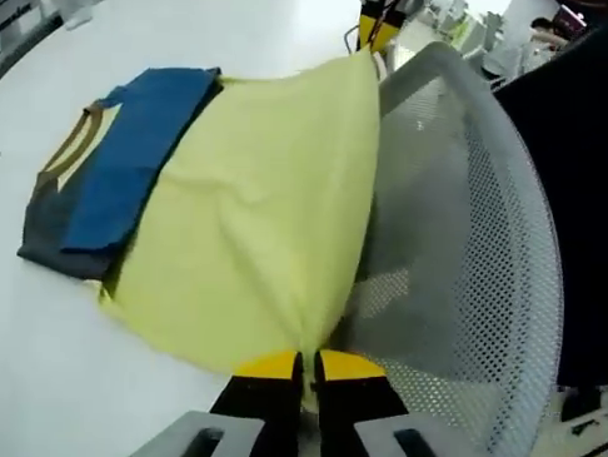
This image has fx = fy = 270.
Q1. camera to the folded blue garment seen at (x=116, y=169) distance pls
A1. The camera is 23.8cm from the folded blue garment seen at (x=116, y=169).

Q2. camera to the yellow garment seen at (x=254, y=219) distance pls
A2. The camera is 21.9cm from the yellow garment seen at (x=254, y=219).

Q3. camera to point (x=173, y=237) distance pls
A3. The camera is 22.3cm from point (x=173, y=237).

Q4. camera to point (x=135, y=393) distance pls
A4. The camera is 15.7cm from point (x=135, y=393).

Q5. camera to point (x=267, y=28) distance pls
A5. The camera is 45.9cm from point (x=267, y=28).

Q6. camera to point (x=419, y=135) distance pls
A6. The camera is 25.9cm from point (x=419, y=135).

